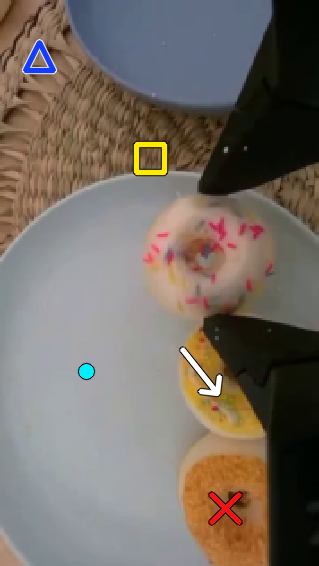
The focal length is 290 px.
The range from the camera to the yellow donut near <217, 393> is 10.7cm.
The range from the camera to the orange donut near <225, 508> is 10.3cm.
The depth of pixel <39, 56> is 19.4cm.
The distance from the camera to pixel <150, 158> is 15.9cm.
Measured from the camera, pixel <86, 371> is 14.5cm away.
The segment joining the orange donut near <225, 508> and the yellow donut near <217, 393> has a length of 4.1cm.
